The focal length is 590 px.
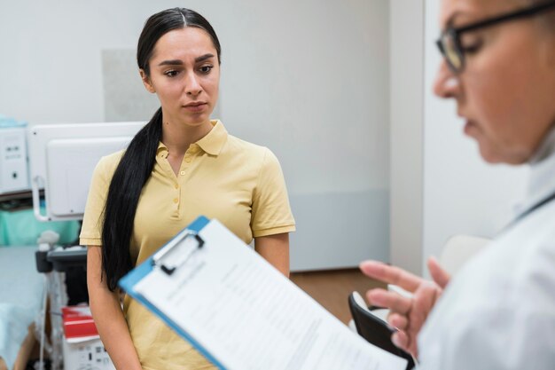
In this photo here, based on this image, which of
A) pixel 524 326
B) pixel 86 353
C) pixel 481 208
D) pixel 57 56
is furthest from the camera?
pixel 57 56

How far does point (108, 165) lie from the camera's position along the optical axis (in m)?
1.48

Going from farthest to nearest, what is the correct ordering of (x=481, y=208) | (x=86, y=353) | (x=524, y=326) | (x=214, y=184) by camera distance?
(x=481, y=208), (x=86, y=353), (x=214, y=184), (x=524, y=326)

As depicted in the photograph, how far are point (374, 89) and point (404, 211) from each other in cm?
117

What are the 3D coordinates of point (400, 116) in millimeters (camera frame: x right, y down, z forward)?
(832, -463, 3984)

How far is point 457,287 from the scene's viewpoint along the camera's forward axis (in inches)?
21.7

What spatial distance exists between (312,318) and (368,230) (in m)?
3.88

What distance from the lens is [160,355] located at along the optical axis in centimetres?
136

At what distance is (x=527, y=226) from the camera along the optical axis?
0.53m

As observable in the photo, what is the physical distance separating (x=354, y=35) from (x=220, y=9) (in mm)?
1065

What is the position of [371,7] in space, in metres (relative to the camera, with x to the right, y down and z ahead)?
(0.75, -1.40, 4.65)

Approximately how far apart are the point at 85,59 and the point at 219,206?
3.43 metres

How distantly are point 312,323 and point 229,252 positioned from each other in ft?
0.62

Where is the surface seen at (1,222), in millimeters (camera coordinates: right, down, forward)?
(-1937, 261, 4125)

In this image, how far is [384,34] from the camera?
469 cm

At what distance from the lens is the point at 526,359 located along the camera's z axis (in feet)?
1.63

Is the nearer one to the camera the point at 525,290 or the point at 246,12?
the point at 525,290

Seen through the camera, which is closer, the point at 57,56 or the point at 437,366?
the point at 437,366

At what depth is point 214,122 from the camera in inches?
60.9

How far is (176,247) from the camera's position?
0.96 meters

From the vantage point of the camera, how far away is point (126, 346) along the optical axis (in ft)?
4.52

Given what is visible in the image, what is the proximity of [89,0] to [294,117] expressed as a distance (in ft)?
5.79

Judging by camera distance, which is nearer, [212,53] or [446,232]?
[212,53]
